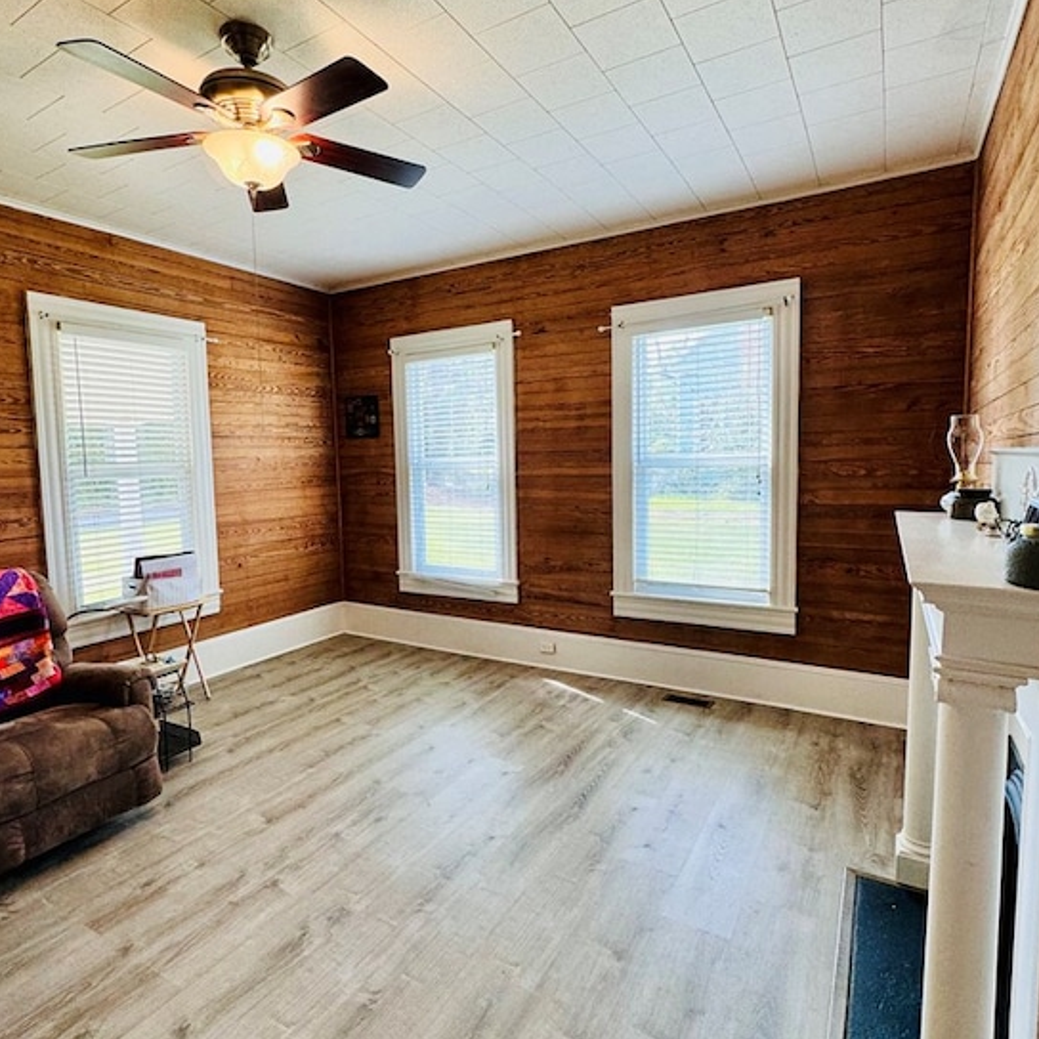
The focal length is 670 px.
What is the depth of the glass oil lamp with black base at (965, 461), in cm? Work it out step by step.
Endpoints: (973, 413), (963, 521)
Physical size ≈ 37.4 cm
Size in pixels = √((973 − 963)² + (521 − 413)²) = 108 px
Depth = focal length × physical size ÷ size in pixels = 670 × 37.4 ÷ 108 = 232.0 cm
